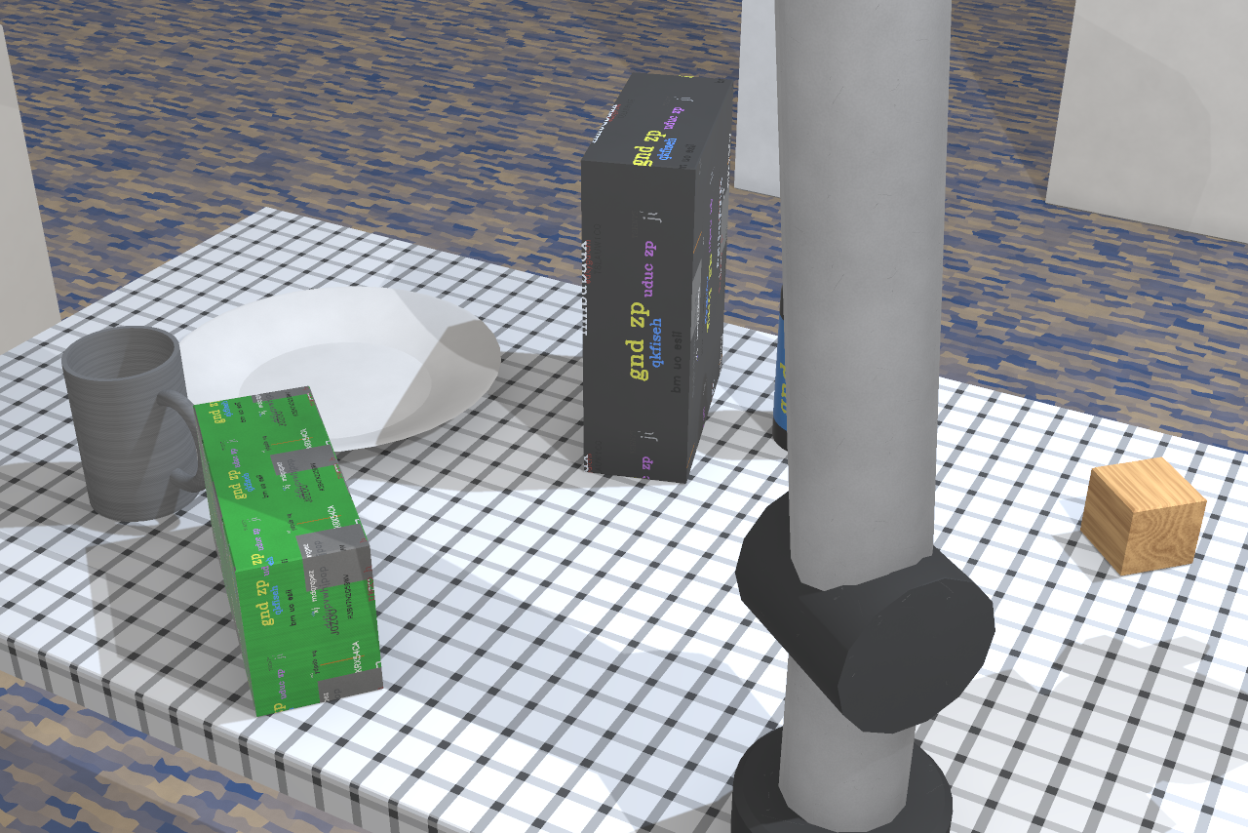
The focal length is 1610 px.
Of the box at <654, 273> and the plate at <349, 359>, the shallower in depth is the box.
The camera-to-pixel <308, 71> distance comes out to 370 cm.
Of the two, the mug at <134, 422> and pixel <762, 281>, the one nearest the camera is the mug at <134, 422>.
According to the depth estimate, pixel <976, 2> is 417 cm from the camera.
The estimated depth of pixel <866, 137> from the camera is 54 cm.
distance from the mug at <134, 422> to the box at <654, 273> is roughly 32 cm
